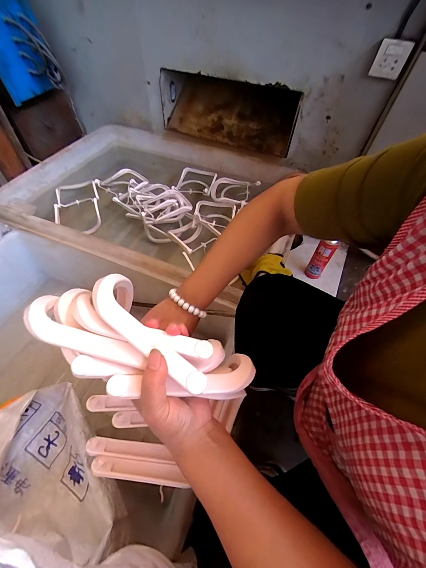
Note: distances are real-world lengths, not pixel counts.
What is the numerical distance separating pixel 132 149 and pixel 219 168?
0.521 metres

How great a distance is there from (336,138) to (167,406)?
1.341 meters

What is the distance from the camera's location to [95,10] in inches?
42.37

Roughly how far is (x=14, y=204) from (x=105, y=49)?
0.925 m

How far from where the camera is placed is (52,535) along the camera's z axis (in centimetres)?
37.9

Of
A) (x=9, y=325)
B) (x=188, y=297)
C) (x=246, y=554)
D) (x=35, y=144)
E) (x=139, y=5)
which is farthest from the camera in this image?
(x=35, y=144)

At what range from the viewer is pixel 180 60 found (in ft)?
3.588

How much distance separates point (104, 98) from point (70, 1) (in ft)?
1.192

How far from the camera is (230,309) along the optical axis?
0.697 metres

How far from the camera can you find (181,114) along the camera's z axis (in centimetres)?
139.7

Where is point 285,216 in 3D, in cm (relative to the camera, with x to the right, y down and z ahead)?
(10.9, -10.1, 37.5)

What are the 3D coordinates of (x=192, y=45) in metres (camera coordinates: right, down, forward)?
(-0.087, -0.982, 1.022)

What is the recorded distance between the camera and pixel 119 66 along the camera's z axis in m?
1.247

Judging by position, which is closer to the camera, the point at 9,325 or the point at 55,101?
the point at 9,325

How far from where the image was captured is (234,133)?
1339 millimetres

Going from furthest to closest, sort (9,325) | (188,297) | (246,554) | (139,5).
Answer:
1. (139,5)
2. (9,325)
3. (188,297)
4. (246,554)

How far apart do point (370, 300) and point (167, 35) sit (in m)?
1.323

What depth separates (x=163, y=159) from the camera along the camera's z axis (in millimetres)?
1385

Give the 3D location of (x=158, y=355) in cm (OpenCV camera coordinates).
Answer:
(-5.4, 7.0, 23.9)

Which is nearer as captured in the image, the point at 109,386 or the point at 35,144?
the point at 109,386

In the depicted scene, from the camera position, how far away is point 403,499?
0.194 meters

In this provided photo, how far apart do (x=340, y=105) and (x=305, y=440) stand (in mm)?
1232

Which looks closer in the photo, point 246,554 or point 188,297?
point 246,554
